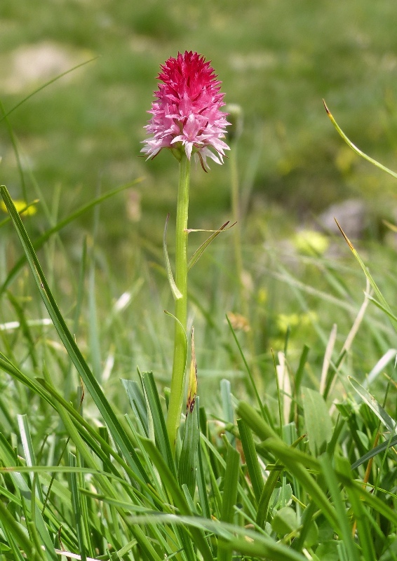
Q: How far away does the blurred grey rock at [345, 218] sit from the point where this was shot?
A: 50.6in.
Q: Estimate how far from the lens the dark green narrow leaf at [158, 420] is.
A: 10.5in.
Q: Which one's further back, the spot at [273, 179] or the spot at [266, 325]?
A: The spot at [273, 179].
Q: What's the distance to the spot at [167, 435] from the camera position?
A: 10.5in.
